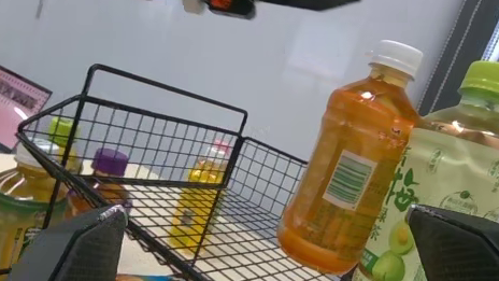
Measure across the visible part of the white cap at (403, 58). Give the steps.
Real size ≈ 3.0 cm
Edges: (375, 49), (419, 64)
Apparent size = √((419 − 375)² + (64 − 49)²) = 46 px
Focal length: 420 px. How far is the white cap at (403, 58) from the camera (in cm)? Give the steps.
Distance = focal length × real size / apparent size = 420 × 3.0 / 46 = 27.4 cm
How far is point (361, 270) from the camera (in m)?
0.247
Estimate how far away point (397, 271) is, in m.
0.224
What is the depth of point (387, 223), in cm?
23.4
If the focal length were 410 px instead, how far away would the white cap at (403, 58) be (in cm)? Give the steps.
Distance = focal length × real size / apparent size = 410 × 3.0 / 46 = 26.7 cm
